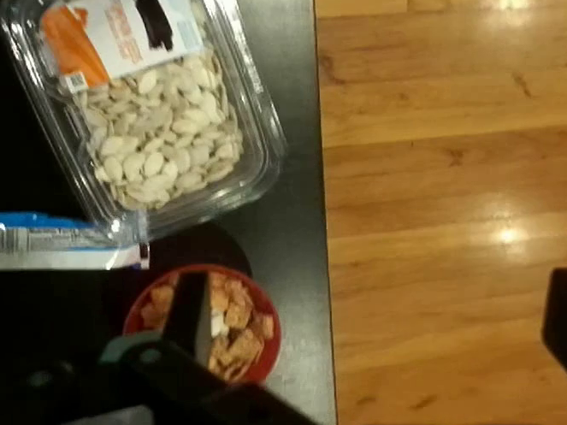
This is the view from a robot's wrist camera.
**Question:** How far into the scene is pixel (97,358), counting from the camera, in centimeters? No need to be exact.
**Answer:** approximately 50 centimeters

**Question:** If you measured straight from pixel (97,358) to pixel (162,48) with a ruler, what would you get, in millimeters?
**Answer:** approximately 252 millimeters

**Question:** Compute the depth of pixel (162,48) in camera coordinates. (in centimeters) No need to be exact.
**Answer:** approximately 42 centimeters

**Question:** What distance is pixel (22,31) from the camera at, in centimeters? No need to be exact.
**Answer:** approximately 40 centimeters

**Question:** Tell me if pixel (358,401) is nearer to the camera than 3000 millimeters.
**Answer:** yes

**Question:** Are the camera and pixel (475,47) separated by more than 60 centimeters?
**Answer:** yes

